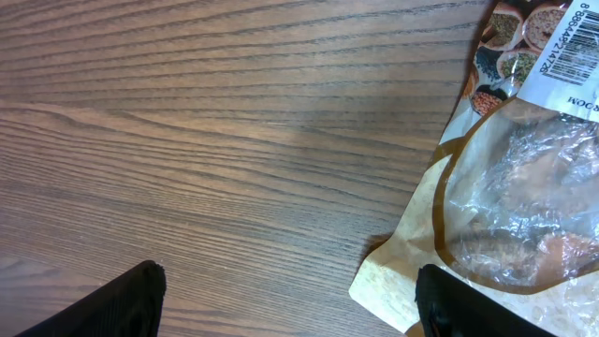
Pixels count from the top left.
the barcode label @ (573, 66) lateral side: right
fingertips to the packet (inches): 4.7
tool tip to the barcode label @ (573, 66) along axis (inches): 1.9
